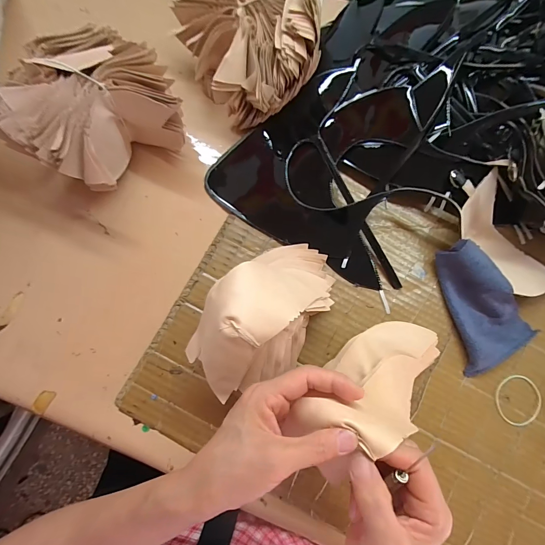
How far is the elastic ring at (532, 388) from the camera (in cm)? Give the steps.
Endpoints: (517, 374), (517, 427)
Actual span ≈ 6.1 cm
Apparent span = 427 - 374 = 53 px
Focal length ≈ 320 px
Distance from the camera = focal length * actual span / apparent span = 320 * 6.1 / 53 = 36.8 cm
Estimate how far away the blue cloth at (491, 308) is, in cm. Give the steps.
Endpoints: (441, 251), (502, 363)
Actual span ≈ 14.2 cm
Apparent span = sqrt((502 - 441)^2 + (363 - 251)^2) = 128 px
Distance from the camera = focal length * actual span / apparent span = 320 * 14.2 / 128 = 35.5 cm
